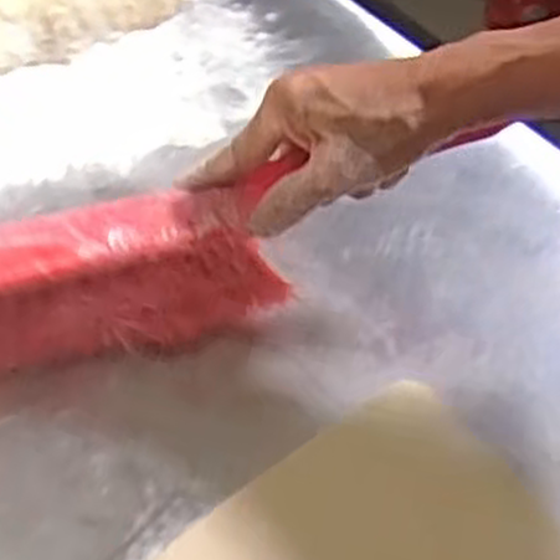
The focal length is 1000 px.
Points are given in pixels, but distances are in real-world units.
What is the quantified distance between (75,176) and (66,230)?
14.4 cm

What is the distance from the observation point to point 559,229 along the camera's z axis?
660 millimetres

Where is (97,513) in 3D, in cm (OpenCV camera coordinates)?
(-9.5, 12.0, 52.3)

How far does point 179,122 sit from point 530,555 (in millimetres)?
348

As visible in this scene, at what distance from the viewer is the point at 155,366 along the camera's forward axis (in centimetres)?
56.6

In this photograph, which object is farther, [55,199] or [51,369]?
[55,199]

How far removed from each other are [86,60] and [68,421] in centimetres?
28.2

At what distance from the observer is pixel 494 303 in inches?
24.20

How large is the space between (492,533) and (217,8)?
42.9cm

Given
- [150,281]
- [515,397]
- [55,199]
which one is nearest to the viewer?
[150,281]

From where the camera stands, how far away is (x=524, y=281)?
0.627 metres

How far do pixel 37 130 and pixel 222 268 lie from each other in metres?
0.199

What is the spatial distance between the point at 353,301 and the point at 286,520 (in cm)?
14.8

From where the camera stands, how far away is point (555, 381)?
586 millimetres

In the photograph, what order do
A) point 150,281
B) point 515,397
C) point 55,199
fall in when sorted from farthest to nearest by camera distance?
point 55,199
point 515,397
point 150,281

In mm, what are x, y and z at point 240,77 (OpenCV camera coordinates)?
(-28, -144, 702)

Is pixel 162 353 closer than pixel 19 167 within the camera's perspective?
Yes

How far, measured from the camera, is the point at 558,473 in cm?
54.4

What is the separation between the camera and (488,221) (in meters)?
0.653

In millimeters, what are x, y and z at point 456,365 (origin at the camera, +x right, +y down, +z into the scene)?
(98, 47, 585)

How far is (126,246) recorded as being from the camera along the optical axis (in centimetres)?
50.6

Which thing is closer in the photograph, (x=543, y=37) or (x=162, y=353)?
(x=543, y=37)

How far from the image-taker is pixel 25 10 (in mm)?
673
